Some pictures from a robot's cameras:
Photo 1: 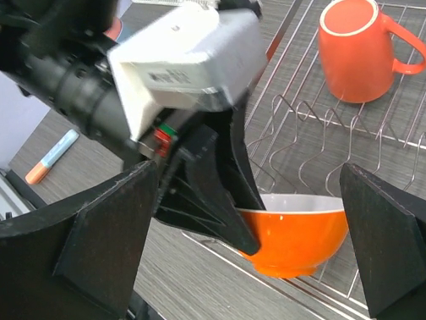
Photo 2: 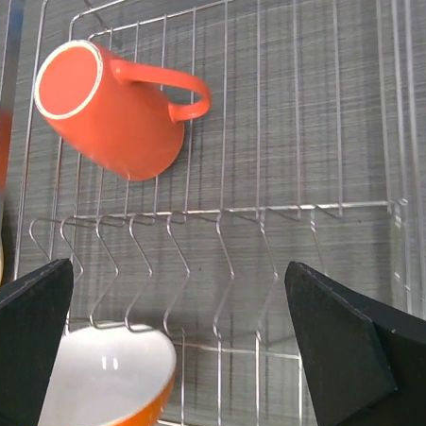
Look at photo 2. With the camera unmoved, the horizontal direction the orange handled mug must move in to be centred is right.
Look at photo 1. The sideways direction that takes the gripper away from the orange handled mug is left.
